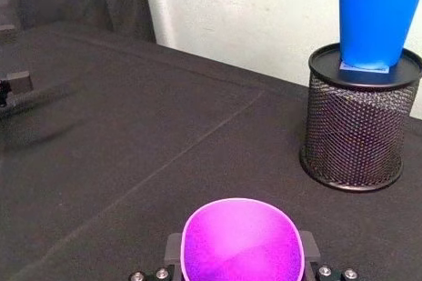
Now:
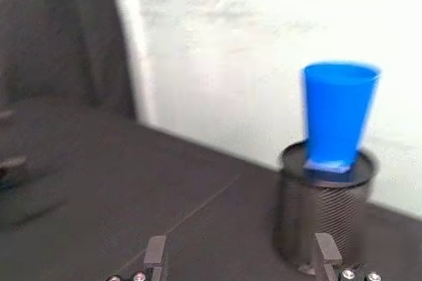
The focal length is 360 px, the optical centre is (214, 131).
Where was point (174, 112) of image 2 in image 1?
[195, 37]
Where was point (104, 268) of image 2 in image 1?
[117, 186]
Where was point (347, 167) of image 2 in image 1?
[387, 71]
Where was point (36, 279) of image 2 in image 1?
[50, 197]
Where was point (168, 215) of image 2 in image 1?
[185, 133]
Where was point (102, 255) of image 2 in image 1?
[116, 173]
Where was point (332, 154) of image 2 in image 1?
[370, 54]
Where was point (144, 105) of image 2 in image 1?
[163, 32]
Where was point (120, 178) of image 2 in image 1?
[135, 99]
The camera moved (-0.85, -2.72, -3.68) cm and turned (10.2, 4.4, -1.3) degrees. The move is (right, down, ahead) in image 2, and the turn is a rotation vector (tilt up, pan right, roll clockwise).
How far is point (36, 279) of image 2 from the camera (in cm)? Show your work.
In image 1: (50, 197)
Lens distortion: small
Corrected for the turn = (50, 197) rotated by (-10.2, -4.4, 1.3) degrees = (3, 266)
Disparity in x = 3 - 36 = -33 px
Pixels from centre = 3 - 214 = -211 px
Depth = (focal length * move right - pixels from centre * move ahead) / disparity = (360 * (-0.85) - (-211) * (-3.68)) / (-33) = (-306 - 776.48) / (-33) = -1082.48 / (-33) = 32.8 cm
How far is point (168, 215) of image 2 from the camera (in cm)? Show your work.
In image 1: (185, 133)
Lens distortion: small
Corrected for the turn = (185, 133) rotated by (-10.2, -4.4, 1.3) degrees = (155, 197)
Disparity in y = 197 - 215 = -18 px
Pixels from centre = 197 - 131 = 66 px
Depth = (focal length * move down - pixels from centre * move ahead) / disparity = (360 * (-2.72) - 66 * (-3.68)) / (-18) = (-979.2 - (-242.88)) / (-18) = -736.32 / (-18) = 40.9 cm
